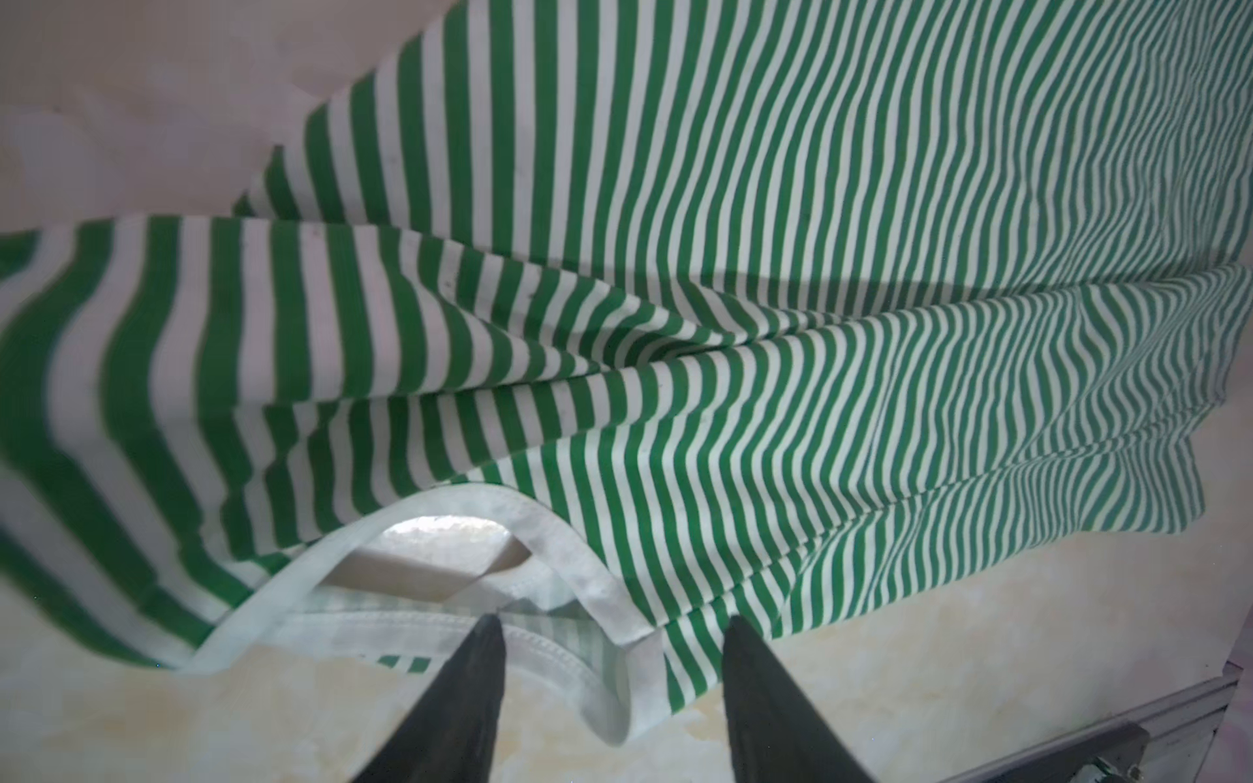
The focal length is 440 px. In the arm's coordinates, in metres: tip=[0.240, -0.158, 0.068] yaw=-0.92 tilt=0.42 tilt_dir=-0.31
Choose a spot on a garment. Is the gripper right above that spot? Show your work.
Garment: at (776, 300)
Going straight down, the gripper lands at: (550, 517)
Gap right in the image: about 0.087 m
Gap up in the image: about 0.065 m
Image right, in the arm's axes = (cos(yaw), sin(yaw)) = (cos(-0.92), sin(-0.92)) = (0.606, -0.796)
Image up, in the arm's axes = (-sin(yaw), cos(yaw)) = (0.796, 0.606)
Move = gap right * image right + gap up * image up = 0.087 * (0.606, -0.796) + 0.065 * (0.796, 0.606) = (0.104, -0.030) m
New position = tip + move = (0.240, -0.158) + (0.104, -0.030) = (0.344, -0.188) m
Length of the move = sqrt(0.104^2 + (-0.030)^2) = 0.108 m
Lined up (within 0.02 m)? 0.108 >= 0.02, so no
